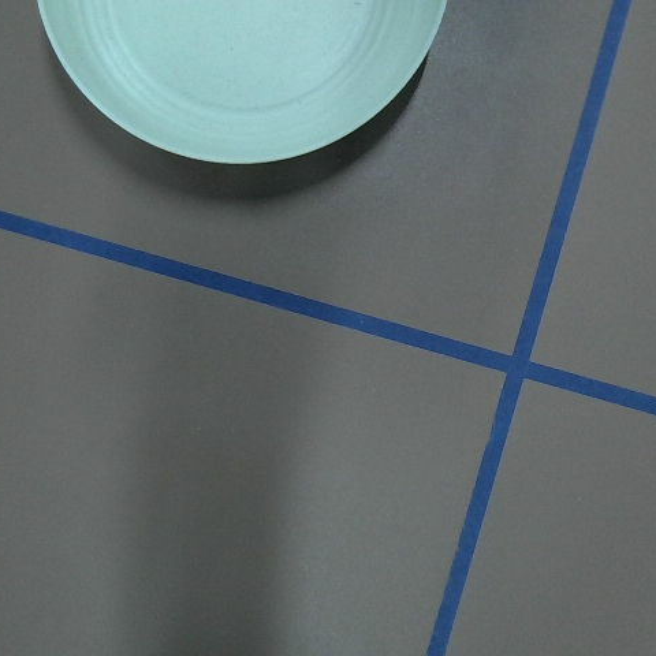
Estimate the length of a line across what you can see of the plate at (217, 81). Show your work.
Physical size ≈ 18.0 cm
Opposite edges: (75, 82), (406, 82)
Size in the image = 406 - 75 = 331 px
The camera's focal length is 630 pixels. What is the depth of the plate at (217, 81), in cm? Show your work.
Depth = focal length × physical size / size in the image = 630 × 18.0 / 331 = 34.3 cm
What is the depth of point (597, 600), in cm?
36.3
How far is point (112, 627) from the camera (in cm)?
37.0
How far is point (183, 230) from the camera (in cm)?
37.0
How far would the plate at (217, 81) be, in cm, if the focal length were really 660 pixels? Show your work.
Depth = focal length × physical size / size in the image = 660 × 18.0 / 331 = 35.9 cm
